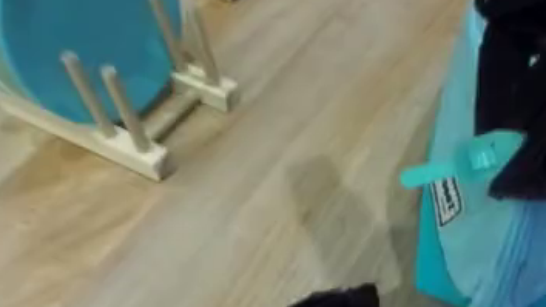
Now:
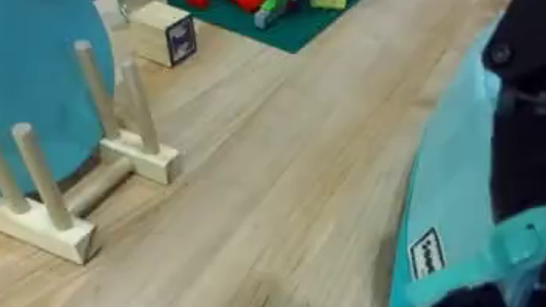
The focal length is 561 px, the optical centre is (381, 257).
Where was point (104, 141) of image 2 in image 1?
[174, 74]
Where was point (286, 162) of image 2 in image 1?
[330, 92]
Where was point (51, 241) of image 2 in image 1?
[135, 162]
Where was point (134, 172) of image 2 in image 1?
[200, 101]
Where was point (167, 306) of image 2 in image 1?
[227, 217]
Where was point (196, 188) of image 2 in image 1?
[252, 116]
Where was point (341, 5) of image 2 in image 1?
out of view
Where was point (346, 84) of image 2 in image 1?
[391, 13]
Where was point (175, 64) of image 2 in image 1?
out of view
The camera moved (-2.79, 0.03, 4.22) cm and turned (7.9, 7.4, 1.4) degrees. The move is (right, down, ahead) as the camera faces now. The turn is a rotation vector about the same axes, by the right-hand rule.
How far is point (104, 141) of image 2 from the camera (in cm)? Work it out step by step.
In image 1: (174, 74)
Lens distortion: small
With the camera's turn undone = (174, 74) rotated by (-7.9, -7.4, -1.4) degrees = (92, 155)
Shift in y = 155 - 141 = 14 px
Pixels from centre = 155 - 257 = -102 px
Depth = (focal length · move down - pixels from centre · move ahead) / shift = (561 · 0.03 - (-102) · 4.22) / 14 = (16.83 - (-430.44)) / 14 = 447.27 / 14 = 31.9 cm
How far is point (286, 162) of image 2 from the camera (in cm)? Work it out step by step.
In image 1: (330, 92)
Lens distortion: small
With the camera's turn undone = (330, 92) rotated by (-7.9, -7.4, -1.4) degrees = (255, 173)
Shift in x = 255 - 286 = -31 px
Pixels from centre = 255 - 381 = -126 px
Depth = (focal length · move right - pixels from centre · move ahead) / shift = (561 · (-2.79) - (-126) · 4.22) / (-31) = (-1565.19 - (-531.72)) / (-31) = -1033.47 / (-31) = 33.3 cm
